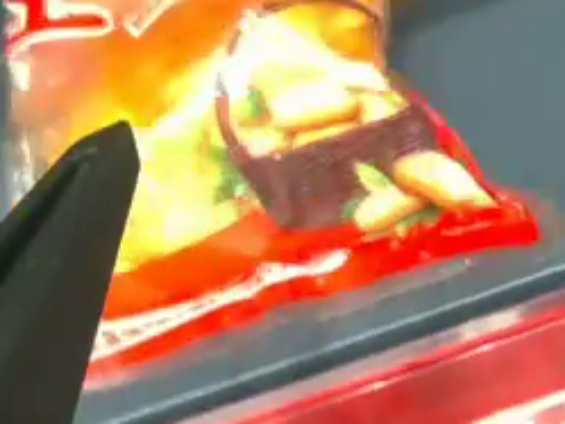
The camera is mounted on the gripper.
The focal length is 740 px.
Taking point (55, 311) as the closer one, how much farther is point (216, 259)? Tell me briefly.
Approximately 159 mm.
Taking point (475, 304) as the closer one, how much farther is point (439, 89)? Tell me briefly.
Approximately 59 mm.
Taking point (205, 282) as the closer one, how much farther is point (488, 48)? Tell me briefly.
Approximately 52 mm.
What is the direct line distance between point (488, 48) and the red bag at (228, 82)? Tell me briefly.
Straight line: 130 mm.
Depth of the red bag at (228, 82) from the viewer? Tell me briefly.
It's roughly 239 mm from the lens.
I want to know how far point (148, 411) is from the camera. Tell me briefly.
It's 262 mm away.
